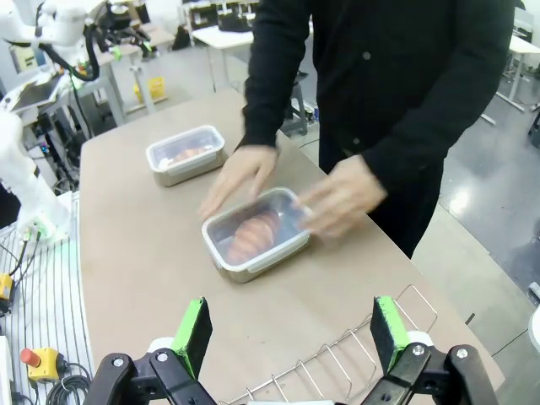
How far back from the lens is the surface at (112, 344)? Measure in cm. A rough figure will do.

45 cm

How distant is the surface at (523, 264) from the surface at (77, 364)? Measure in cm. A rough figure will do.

207 cm

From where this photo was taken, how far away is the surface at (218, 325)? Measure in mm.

474 mm

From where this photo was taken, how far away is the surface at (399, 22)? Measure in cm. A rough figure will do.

41 cm

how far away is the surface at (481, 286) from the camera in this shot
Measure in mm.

1302 mm

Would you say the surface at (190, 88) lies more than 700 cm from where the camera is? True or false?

False

